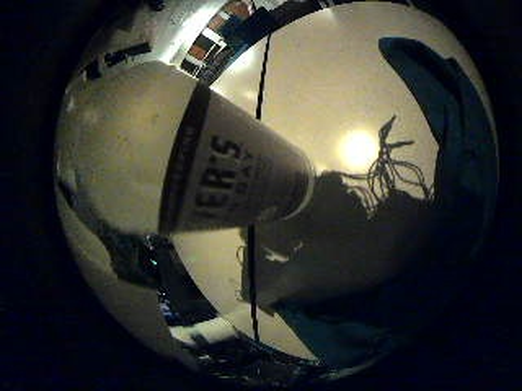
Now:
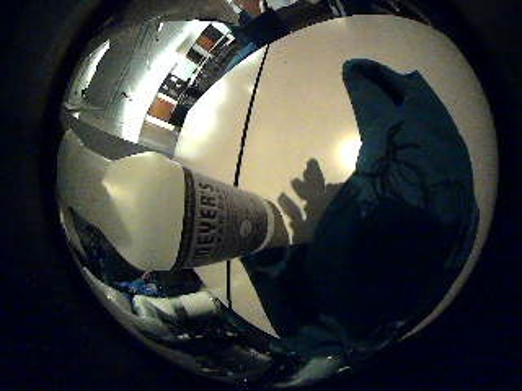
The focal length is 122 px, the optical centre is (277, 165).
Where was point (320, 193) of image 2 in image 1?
[396, 216]
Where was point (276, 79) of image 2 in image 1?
[289, 63]
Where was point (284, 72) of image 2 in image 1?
[299, 55]
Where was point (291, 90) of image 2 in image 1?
[316, 72]
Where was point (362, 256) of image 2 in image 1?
on the gripper
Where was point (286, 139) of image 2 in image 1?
[327, 137]
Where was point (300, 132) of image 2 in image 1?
[350, 125]
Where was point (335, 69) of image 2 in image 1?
[367, 48]
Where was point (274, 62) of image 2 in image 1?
[282, 48]
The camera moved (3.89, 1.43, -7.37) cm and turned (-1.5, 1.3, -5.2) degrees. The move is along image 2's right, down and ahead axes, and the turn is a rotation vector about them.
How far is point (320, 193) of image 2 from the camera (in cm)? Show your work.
In image 1: (396, 216)
Lens distortion: too large to triangulate
Depth ≈ 14.5 cm
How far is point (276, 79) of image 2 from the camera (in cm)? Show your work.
In image 1: (289, 63)
Lens distortion: too large to triangulate
Depth ≈ 25.5 cm
